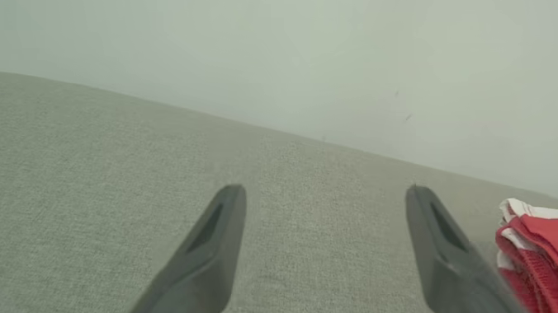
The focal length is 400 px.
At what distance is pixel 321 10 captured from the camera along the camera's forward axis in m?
0.592

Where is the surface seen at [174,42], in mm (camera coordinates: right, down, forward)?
(-151, -168, 617)

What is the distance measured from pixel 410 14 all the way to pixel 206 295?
60.2cm

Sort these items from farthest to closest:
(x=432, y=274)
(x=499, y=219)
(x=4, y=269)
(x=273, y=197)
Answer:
1. (x=499, y=219)
2. (x=273, y=197)
3. (x=4, y=269)
4. (x=432, y=274)

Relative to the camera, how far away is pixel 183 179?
324 mm

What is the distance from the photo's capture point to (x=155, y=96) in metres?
0.651

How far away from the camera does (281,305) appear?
9.20 inches

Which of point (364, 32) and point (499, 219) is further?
point (364, 32)

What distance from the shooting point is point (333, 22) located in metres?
0.599

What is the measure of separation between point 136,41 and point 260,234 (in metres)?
0.447

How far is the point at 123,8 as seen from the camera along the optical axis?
1.962ft

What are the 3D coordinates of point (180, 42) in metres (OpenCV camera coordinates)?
(-0.143, -0.168, 0.616)

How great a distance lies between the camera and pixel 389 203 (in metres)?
0.362

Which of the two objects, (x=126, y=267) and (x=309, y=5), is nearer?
(x=126, y=267)

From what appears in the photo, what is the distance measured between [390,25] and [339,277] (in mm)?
454

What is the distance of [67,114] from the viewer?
39.0 centimetres

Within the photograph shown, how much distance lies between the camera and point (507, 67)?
61.8cm

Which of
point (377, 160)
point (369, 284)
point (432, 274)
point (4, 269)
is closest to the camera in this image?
point (432, 274)

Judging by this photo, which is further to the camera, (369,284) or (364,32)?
(364,32)

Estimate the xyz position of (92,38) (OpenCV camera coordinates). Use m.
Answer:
(-0.270, -0.172, 0.615)

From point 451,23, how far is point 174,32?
1.355 ft

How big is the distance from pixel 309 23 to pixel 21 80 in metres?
0.374

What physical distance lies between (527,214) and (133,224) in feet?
0.930
